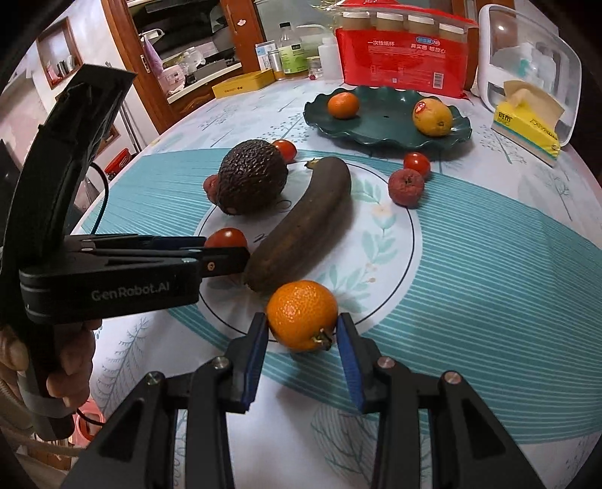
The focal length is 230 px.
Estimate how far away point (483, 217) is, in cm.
15.9
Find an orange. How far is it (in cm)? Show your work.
Pixel: (301, 314)
Edges: (268, 322), (338, 310)
Size in the image = sqrt((338 - 268)^2 + (322 - 310)^2) = 71 px
Physical size: about 3.6 cm
Distance = focal length * physical size / size in the image = 230 * 3.6 / 71 = 11.7 cm
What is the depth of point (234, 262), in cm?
15.1
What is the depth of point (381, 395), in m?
0.064
